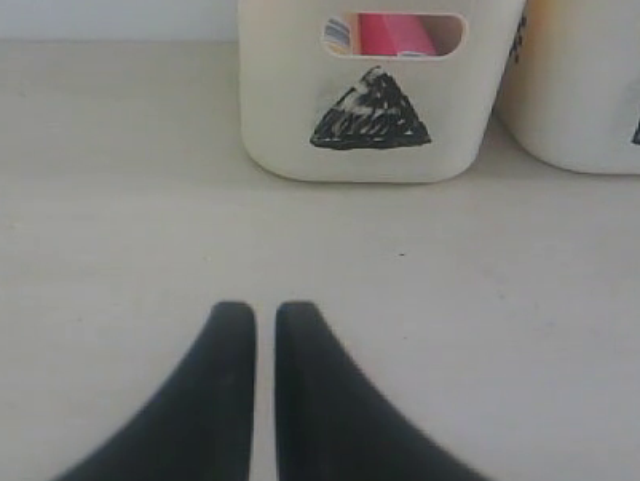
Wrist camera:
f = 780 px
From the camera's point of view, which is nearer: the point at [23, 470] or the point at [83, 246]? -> point at [23, 470]
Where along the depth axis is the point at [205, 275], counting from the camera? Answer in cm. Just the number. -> 42.4
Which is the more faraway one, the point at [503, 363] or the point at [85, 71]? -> point at [85, 71]
